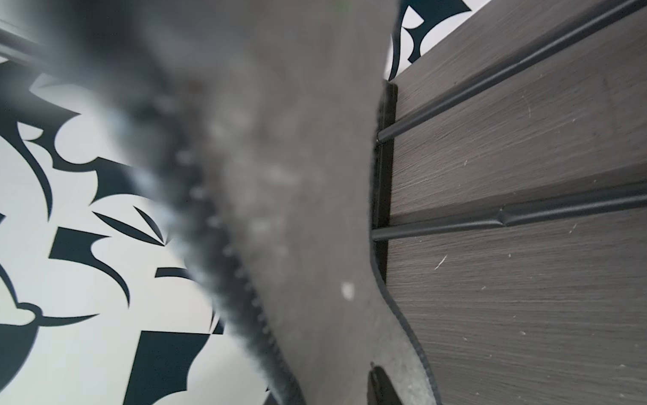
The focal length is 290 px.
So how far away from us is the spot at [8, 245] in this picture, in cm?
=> ~52 centimetres.
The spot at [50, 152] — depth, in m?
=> ~0.58 metres.
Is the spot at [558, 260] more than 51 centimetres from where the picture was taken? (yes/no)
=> No.
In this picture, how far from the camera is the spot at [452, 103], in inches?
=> ~14 inches.
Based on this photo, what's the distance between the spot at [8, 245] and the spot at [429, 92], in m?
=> ~0.75 metres.
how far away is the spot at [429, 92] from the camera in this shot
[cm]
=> ~45 centimetres.
